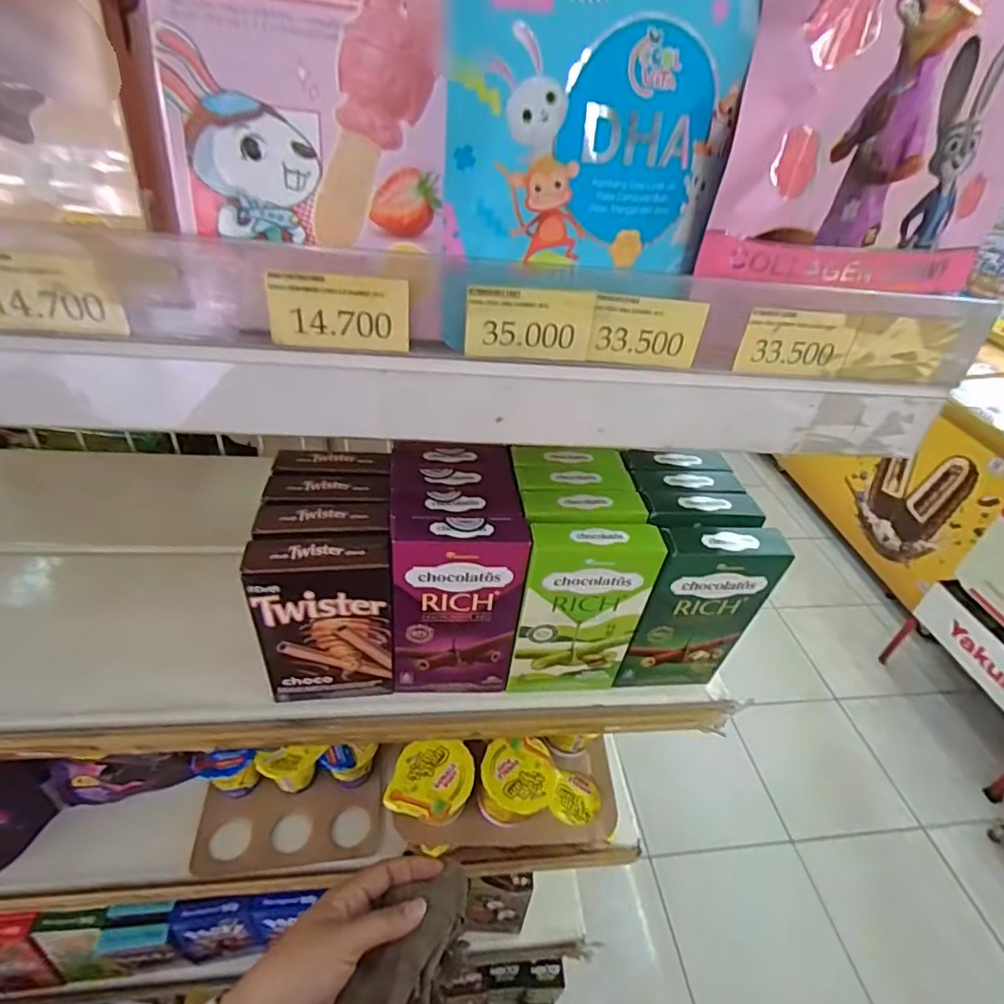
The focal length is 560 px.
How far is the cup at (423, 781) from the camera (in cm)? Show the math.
Opposite edges: (387, 784), (474, 784)
Physical size ≈ 8.6 cm
Size in pixels = 474 - 387 = 87 px
Distance = focal length × physical size / size in pixels = 560 × 8.6 / 87 = 55.4 cm
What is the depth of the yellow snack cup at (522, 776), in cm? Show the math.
Opposite edges: (507, 738), (507, 825)
Physical size ≈ 9.0 cm
Size in pixels = 825 - 738 = 87 px
Distance = focal length × physical size / size in pixels = 560 × 9.0 / 87 = 57.9 cm
